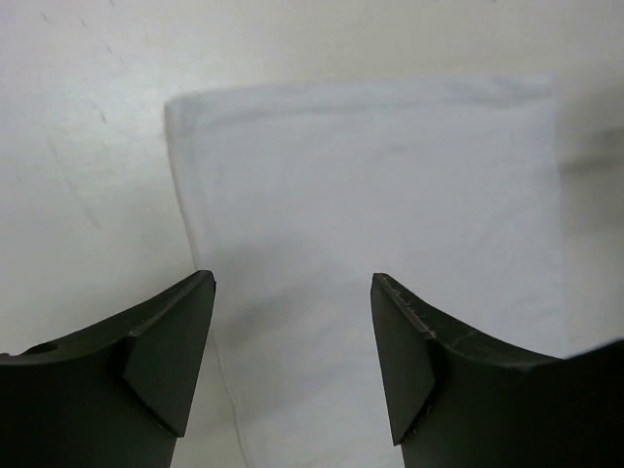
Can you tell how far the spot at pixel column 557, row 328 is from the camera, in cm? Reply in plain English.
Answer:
Seen from the camera, the spot at pixel column 557, row 328 lies at a depth of 36.3 cm.
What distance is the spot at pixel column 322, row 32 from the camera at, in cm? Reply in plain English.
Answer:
Seen from the camera, the spot at pixel column 322, row 32 lies at a depth of 25.9 cm.
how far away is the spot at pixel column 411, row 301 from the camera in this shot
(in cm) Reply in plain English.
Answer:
From the viewpoint of this photo, the spot at pixel column 411, row 301 is 10.8 cm away.
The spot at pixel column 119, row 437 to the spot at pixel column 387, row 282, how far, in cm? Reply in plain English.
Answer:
The segment joining the spot at pixel column 119, row 437 and the spot at pixel column 387, row 282 has a length of 8.7 cm.
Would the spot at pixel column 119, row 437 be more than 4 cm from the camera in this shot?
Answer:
yes
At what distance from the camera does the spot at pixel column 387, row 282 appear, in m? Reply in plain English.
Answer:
Looking through the camera, the spot at pixel column 387, row 282 is about 0.128 m away.
